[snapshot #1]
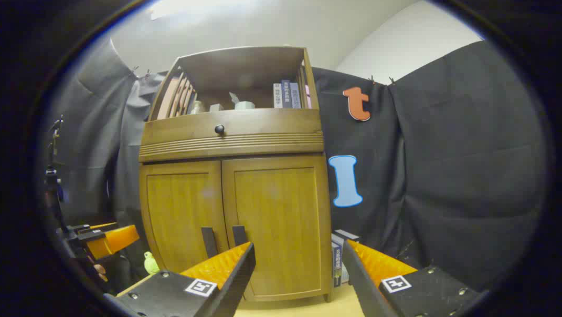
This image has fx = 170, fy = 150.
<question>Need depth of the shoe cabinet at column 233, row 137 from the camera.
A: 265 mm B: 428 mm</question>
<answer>B</answer>
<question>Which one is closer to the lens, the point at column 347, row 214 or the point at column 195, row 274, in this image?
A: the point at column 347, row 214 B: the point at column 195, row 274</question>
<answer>B</answer>
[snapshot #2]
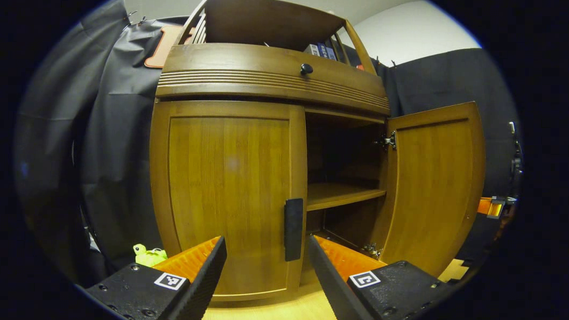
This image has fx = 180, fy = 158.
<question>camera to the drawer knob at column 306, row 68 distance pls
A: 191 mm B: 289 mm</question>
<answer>B</answer>
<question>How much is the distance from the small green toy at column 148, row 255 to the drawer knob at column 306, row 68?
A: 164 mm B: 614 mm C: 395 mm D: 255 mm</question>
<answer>B</answer>
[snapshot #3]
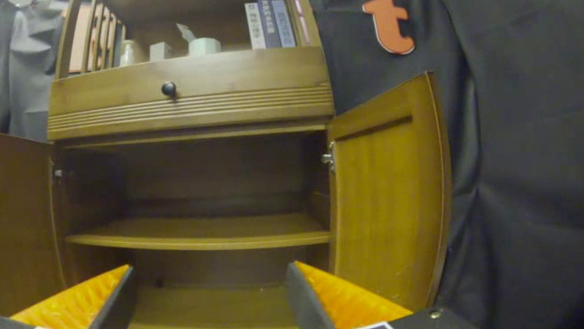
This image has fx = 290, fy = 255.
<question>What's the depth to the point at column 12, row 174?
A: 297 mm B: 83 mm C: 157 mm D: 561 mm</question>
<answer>A</answer>
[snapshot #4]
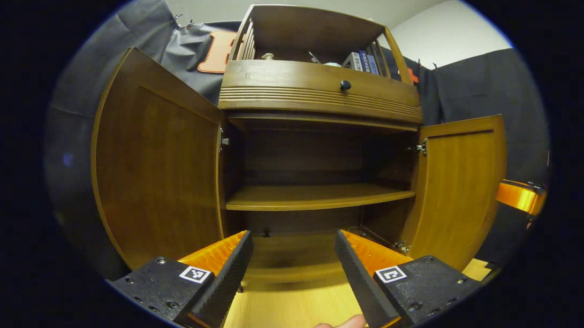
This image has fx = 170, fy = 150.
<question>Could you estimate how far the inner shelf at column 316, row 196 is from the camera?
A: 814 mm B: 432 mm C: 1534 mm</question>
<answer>B</answer>
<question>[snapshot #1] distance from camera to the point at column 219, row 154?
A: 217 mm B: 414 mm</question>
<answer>B</answer>
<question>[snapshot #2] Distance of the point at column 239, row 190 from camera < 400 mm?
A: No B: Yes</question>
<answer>B</answer>
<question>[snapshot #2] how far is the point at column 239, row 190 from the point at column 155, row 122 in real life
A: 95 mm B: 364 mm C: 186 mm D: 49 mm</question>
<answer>C</answer>
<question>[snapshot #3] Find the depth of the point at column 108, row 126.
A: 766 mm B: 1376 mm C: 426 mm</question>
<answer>C</answer>
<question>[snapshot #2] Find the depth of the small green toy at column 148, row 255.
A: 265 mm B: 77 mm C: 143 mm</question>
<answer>A</answer>
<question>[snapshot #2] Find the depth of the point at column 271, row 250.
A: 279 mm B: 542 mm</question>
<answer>A</answer>
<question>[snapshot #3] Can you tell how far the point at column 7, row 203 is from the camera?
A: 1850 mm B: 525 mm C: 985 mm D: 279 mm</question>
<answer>D</answer>
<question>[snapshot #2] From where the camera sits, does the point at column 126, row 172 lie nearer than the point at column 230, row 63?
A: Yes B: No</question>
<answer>B</answer>
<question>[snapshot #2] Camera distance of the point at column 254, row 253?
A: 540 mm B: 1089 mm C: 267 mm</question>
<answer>C</answer>
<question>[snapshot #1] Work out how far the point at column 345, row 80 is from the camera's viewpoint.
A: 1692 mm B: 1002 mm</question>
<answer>B</answer>
